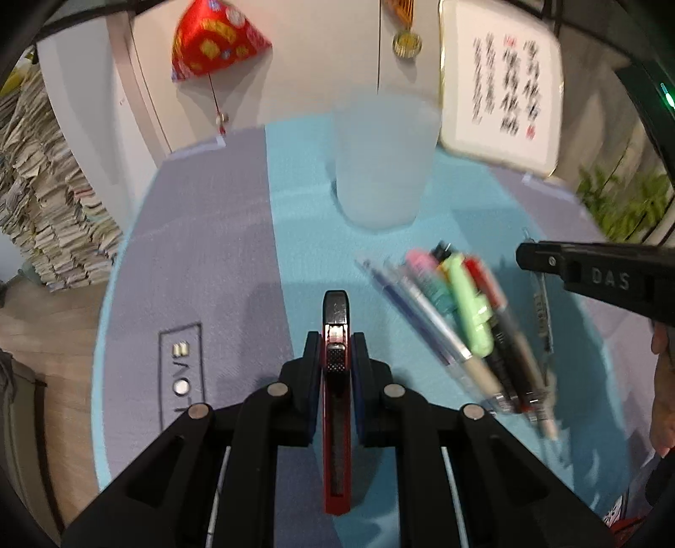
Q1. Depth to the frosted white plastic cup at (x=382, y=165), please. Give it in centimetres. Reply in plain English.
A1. From the lens, the frosted white plastic cup at (x=382, y=165) is about 15.1 centimetres away.

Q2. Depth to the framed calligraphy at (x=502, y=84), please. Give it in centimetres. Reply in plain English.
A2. From the lens, the framed calligraphy at (x=502, y=84) is about 21.0 centimetres away.

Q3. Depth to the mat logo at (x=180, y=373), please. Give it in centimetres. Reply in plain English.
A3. From the lens, the mat logo at (x=180, y=373) is about 14.0 centimetres away.

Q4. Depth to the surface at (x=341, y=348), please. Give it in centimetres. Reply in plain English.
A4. From the lens, the surface at (x=341, y=348) is about 11.4 centimetres away.

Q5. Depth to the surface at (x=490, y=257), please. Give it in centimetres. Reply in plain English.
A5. From the lens, the surface at (x=490, y=257) is about 18.9 centimetres away.

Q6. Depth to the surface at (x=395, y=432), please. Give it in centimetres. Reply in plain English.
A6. From the lens, the surface at (x=395, y=432) is about 6.6 centimetres away.

